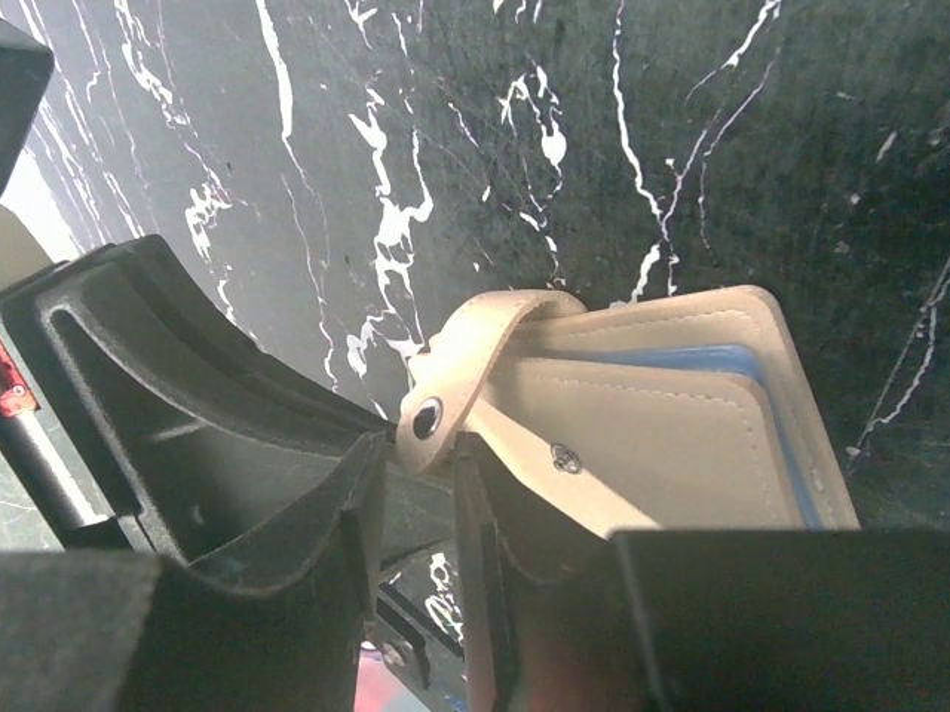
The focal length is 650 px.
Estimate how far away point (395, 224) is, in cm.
17.9
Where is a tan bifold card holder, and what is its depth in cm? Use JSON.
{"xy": [637, 404], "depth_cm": 11.7}
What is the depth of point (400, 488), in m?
0.169
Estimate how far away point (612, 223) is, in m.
0.127
